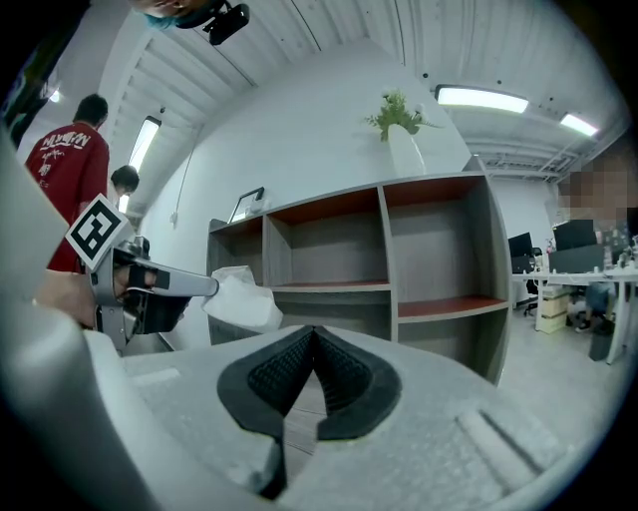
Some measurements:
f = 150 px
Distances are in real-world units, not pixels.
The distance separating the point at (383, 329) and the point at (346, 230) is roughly 12.0 inches.
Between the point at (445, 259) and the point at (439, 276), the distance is 1.9 inches.
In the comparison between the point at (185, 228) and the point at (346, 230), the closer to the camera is the point at (346, 230).
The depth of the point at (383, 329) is 14.6 inches.
